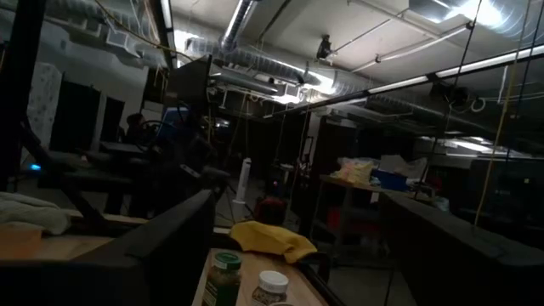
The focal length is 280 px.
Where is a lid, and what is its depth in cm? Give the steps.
Position in the image: (273, 280)
Edge pixels: (259, 281), (288, 281)
Size in the image = 288 - 259 = 29 px
Actual size: about 4.3 cm
Depth = focal length * actual size / size in the image = 280 * 4.3 / 29 = 41.5 cm
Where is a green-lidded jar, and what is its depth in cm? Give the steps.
Position in the image: (219, 283)
Edge pixels: (207, 277), (240, 284)
Size in the image = sqrt((240 - 207)^2 + (284 - 277)^2) = 34 px
Actual size: about 5.3 cm
Depth = focal length * actual size / size in the image = 280 * 5.3 / 34 = 43.6 cm
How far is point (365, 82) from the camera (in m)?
4.385
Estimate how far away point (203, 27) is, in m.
4.031
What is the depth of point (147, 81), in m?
4.962
